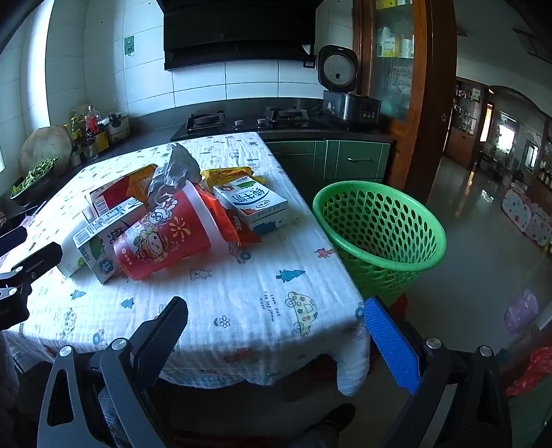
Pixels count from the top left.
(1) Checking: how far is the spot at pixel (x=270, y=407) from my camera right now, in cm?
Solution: 64.2cm
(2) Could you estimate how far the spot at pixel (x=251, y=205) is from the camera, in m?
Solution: 0.284m
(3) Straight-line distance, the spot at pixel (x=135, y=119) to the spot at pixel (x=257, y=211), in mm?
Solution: 1360mm
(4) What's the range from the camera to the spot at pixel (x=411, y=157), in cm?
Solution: 94.2cm
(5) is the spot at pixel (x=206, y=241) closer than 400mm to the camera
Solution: yes
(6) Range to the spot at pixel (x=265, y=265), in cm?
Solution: 25.0cm
